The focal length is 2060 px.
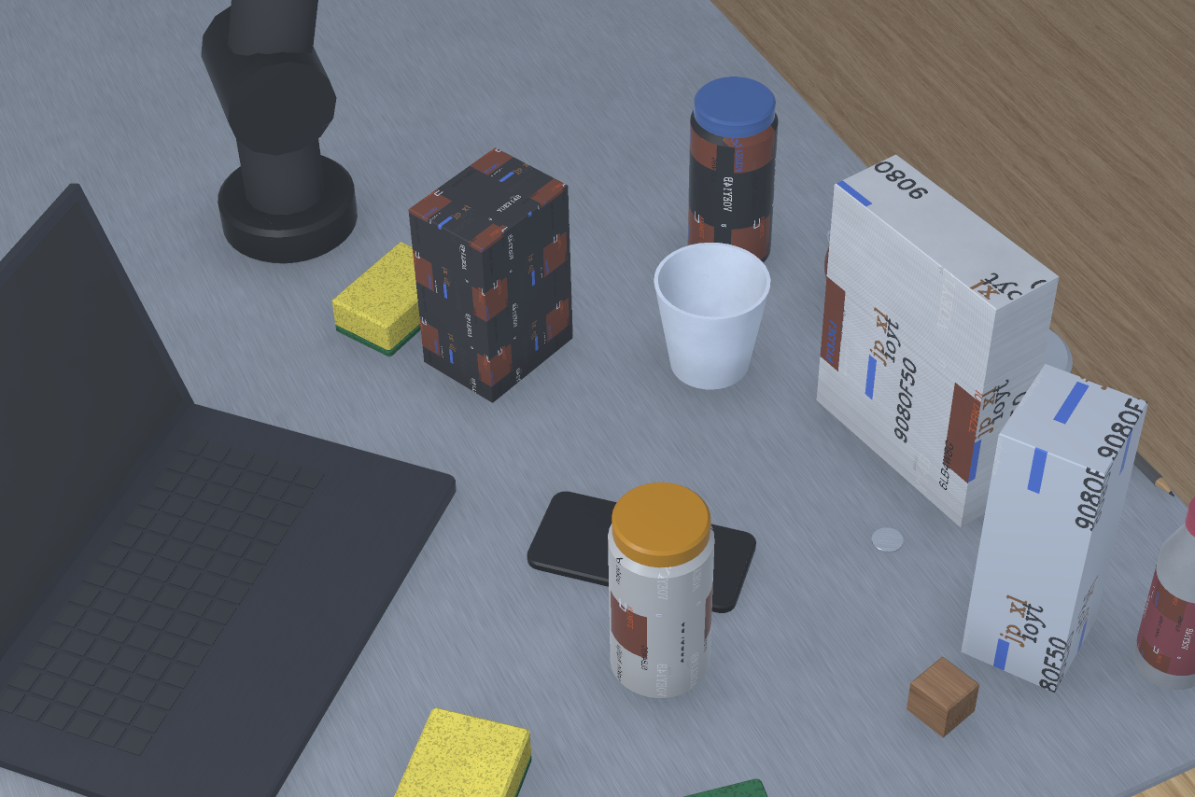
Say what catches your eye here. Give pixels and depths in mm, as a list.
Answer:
- box (1050, 524): 1254 mm

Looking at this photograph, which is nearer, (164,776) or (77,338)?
(164,776)

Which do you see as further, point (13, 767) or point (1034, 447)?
point (13, 767)

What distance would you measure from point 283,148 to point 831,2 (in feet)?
5.282

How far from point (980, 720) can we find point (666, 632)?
21.8 centimetres

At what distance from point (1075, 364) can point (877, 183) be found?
1.157 meters

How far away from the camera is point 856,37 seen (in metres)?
2.978

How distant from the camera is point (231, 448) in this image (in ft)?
4.938

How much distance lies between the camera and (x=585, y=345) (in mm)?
1595

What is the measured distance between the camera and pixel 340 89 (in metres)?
1.839

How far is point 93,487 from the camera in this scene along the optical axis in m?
1.444

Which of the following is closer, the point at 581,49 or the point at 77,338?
the point at 77,338

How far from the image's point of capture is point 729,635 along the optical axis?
139.0 cm

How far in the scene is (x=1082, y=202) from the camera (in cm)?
270.3

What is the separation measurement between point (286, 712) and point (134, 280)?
472mm

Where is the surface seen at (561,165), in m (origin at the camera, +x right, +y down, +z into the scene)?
(-0.031, -0.199, 1.756)

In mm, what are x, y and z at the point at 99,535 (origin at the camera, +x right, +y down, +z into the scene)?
(-350, 96, 1447)

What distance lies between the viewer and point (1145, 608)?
133.6cm
